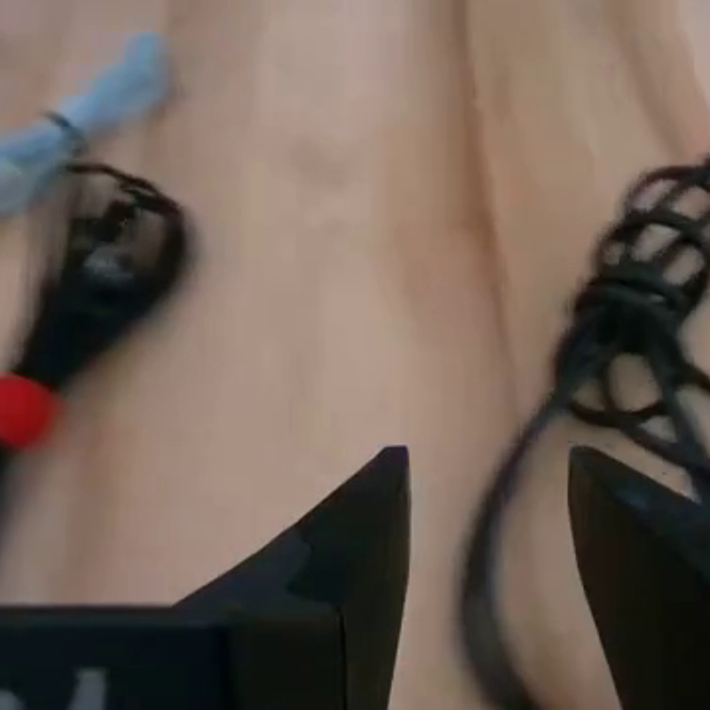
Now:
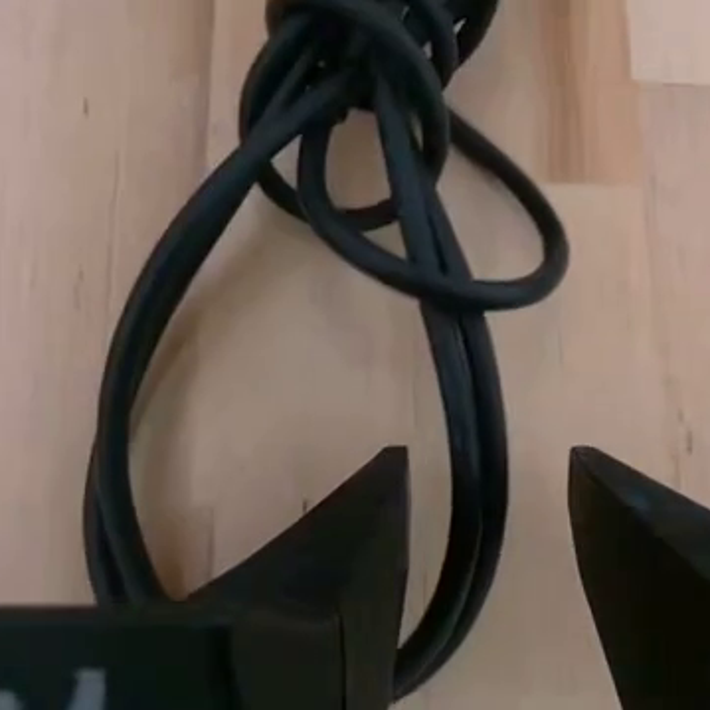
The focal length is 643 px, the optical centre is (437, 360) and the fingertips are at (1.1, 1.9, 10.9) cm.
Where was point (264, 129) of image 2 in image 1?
[569, 376]
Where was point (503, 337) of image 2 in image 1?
out of view
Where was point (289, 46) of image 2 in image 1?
[587, 324]
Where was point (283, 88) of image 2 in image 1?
[579, 349]
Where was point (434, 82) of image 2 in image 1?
[671, 331]
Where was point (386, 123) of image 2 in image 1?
[654, 358]
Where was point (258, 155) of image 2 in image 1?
[566, 393]
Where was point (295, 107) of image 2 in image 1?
[592, 359]
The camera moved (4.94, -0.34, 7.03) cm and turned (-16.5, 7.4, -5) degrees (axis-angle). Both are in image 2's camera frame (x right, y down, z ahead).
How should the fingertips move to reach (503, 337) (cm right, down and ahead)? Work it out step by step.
Same point in image 1: out of view, so can't triangulate
Depth by eye ≈ 13.2 cm
Right of the camera = (x - centre x) × depth / focal length = (503 - 437) × 13.2 / 643 = 1.4 cm
Down from the camera = (y - centre y) × depth / focal length = (337 - 360) × 13.2 / 643 = -0.5 cm
From the fingertips = (right, down, depth) - fingertips = (1.4, -0.5, 13.2) - (1.1, 1.9, 10.9) = (0.3, -2.4, 2.3) cm
If I closed now, would that point be between the fingertips? no
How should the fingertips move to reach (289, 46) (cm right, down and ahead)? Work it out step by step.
Same point in image 1: (587, 324)
Lens distortion: small
Without the rotation = (587, 324) rotated by (16.5, -7.4, 5) degrees = (518, 143)
Shift in x = 518 - 289 = 229 px
Pixels from centre = 518 - 437 = 81 px
Depth = (focal length × move right - pixels from centre × move ahead) / shift = (643 × 4.94 - 81 × 7.03) / 229 = (3176.42 - 569.43) / 229 = 2606.99 / 229 = 11.4 cm
Right of the camera = (x - centre x) × depth / focal length = (289 - 437) × 11.4 / 643 = -2.6 cm
Down from the camera = (y - centre y) × depth / focal length = (46 - 360) × 11.4 / 643 = -5.6 cm
From the fingertips = (right, down, depth) - fingertips = (-2.6, -5.6, 11.4) - (1.1, 1.9, 10.9) = (-3.7, -7.5, 0.5) cm
If I closed now, would that point be between the fingertips? no
